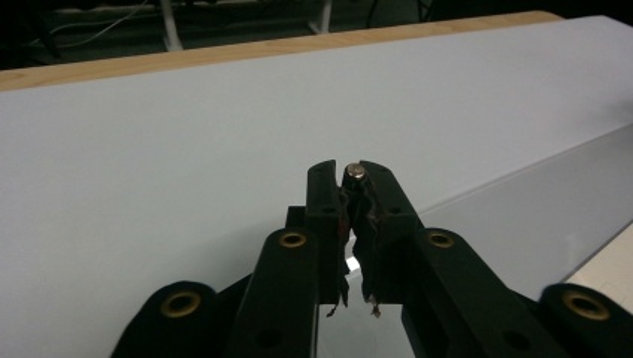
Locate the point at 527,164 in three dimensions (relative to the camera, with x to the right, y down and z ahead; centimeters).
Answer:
(13.9, -1.0, 21.2)

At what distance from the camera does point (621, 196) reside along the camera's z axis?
0.20 metres

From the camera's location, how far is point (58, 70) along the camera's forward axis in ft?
0.80

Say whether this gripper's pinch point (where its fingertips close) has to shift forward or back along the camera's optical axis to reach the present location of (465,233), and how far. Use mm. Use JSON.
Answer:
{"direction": "forward", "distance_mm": 56}

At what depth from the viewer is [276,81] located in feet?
0.81

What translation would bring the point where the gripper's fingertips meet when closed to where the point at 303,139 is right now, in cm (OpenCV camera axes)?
(-1.8, -2.7, 9.3)

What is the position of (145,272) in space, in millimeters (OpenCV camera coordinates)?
(-71, 39, 134)

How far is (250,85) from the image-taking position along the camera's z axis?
0.24 metres

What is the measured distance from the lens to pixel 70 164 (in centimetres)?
16.8

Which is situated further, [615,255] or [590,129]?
[590,129]

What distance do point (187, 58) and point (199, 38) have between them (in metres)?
1.55

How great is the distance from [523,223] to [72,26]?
6.434ft

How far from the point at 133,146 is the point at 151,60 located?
4.70 inches

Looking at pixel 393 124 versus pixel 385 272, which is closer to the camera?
pixel 385 272

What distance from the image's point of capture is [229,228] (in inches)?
6.04

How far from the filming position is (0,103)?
194 millimetres

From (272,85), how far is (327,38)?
0.469 ft

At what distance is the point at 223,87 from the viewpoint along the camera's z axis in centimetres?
23.3

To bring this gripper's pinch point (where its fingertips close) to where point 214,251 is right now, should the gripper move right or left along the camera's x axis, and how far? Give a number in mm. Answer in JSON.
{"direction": "left", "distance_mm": 56}

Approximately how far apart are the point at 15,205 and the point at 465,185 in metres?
0.23

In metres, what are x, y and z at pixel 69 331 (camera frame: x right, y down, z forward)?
(-0.090, 0.055, 0.116)

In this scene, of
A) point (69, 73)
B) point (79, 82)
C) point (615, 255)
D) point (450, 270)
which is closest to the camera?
point (450, 270)

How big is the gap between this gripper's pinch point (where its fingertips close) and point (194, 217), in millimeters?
83

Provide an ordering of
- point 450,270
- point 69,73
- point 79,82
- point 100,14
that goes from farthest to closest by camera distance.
point 100,14, point 69,73, point 79,82, point 450,270

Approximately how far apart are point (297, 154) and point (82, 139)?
0.400 ft

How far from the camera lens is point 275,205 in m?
0.17

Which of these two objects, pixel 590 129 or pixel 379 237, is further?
pixel 590 129
